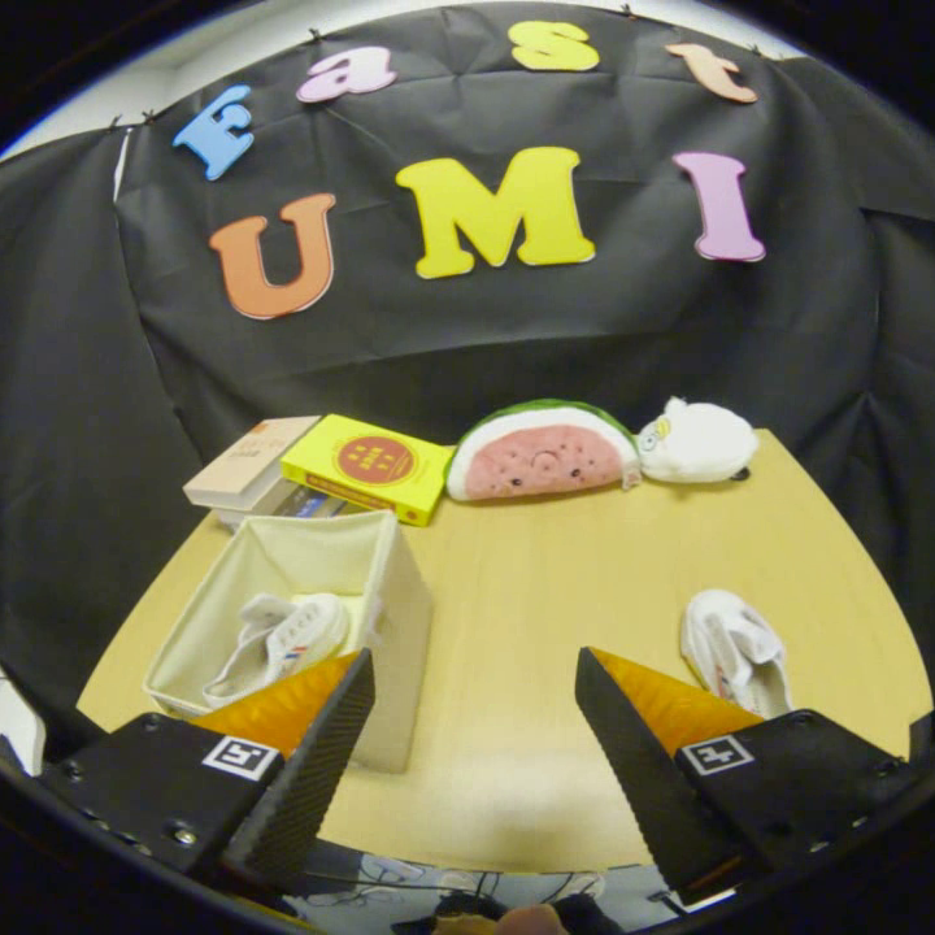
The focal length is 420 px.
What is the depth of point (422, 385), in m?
0.892
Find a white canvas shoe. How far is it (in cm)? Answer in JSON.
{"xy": [729, 640], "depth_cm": 31.3}
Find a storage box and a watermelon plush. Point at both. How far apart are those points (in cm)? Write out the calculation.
Storage box: pixel (343, 556), depth ≈ 44.6 cm
Watermelon plush: pixel (551, 446), depth ≈ 60.6 cm
Difference in the image plane ≈ 29.9 cm
Depth difference = 60.6 − 44.6 = 16.0 cm
Distance = √(difference in the image plane² + depth difference²) = √(29.9² + 16.0²) = 33.9 cm
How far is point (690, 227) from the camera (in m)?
0.628
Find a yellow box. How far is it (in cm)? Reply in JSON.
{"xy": [360, 462], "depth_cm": 66.2}
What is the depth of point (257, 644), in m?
0.383
